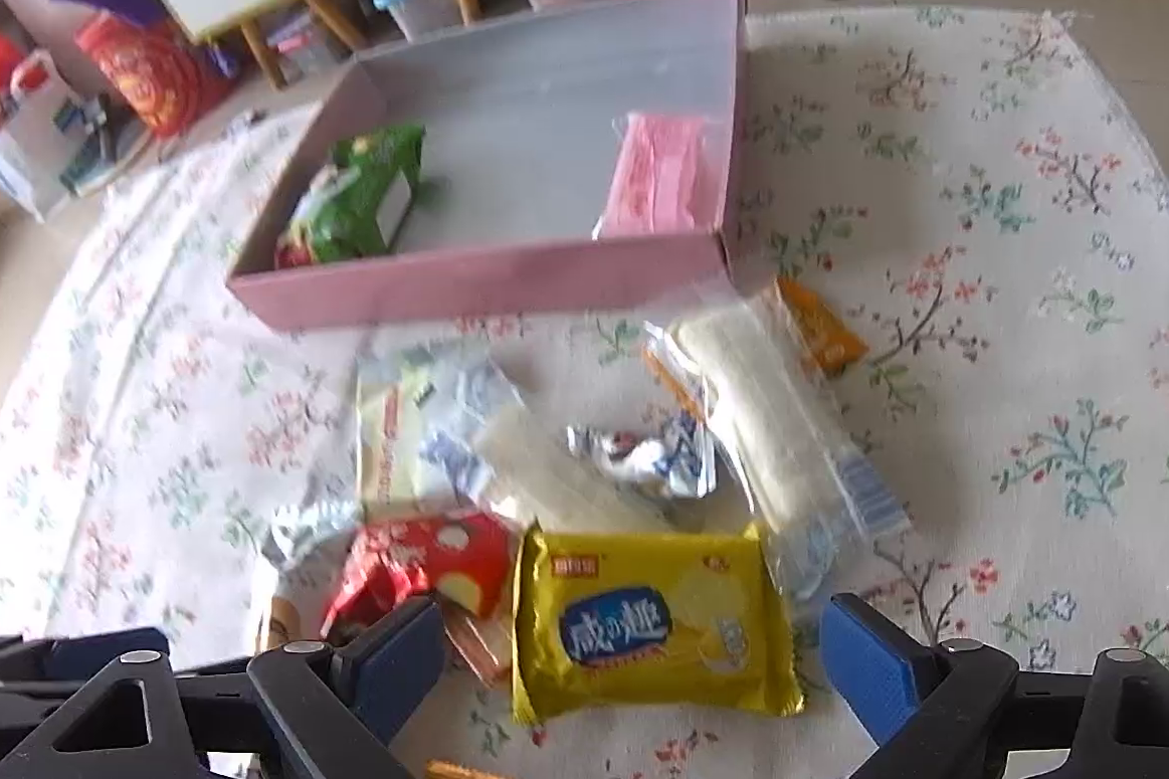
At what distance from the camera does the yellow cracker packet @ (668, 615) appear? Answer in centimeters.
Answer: About 21.7 cm.
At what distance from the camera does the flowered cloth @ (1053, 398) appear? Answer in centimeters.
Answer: About 24.2 cm.
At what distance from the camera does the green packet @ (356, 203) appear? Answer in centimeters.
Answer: About 33.7 cm.
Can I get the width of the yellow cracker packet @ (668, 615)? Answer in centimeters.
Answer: About 5.1 cm.
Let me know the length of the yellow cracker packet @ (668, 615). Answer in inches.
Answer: About 3.3 in.
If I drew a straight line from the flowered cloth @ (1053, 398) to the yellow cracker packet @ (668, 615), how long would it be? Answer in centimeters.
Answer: About 15.8 cm.
